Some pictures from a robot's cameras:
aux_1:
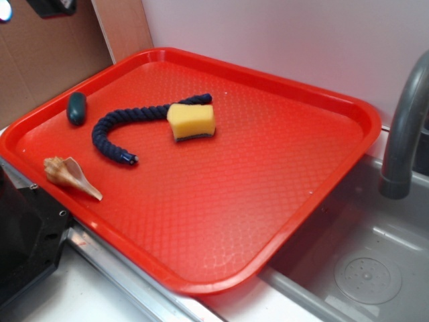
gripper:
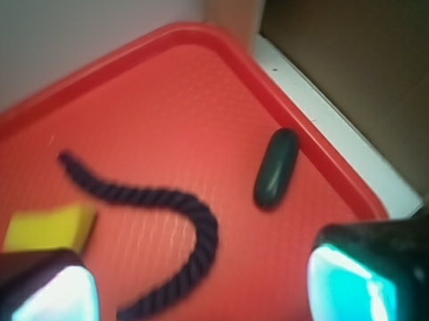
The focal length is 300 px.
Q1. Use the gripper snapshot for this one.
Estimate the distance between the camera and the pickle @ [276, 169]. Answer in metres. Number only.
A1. 0.27

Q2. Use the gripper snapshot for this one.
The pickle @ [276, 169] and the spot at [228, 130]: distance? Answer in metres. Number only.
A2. 0.07

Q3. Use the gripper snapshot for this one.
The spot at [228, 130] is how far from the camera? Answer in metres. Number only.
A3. 0.30

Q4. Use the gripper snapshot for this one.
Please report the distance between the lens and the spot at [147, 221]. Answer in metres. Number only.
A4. 0.27

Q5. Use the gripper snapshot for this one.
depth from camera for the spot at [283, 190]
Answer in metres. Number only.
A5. 0.27

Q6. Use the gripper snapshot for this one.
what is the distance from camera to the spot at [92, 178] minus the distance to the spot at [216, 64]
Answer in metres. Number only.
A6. -0.05

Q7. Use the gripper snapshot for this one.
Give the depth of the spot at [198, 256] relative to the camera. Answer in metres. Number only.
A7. 0.25

